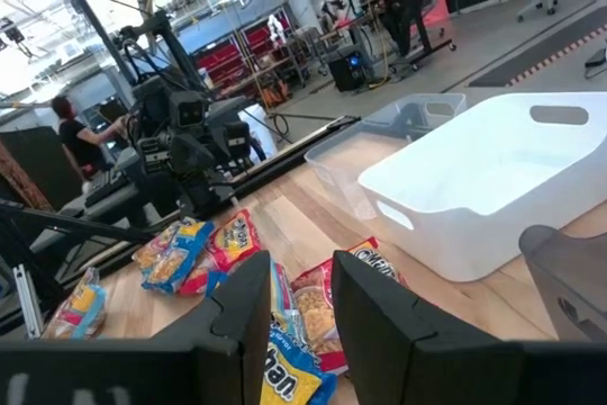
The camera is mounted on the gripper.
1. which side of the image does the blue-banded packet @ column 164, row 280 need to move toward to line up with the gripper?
right
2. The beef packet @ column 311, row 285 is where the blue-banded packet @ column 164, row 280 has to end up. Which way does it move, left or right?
right
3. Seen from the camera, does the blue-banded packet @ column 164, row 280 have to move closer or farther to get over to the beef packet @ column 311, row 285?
closer
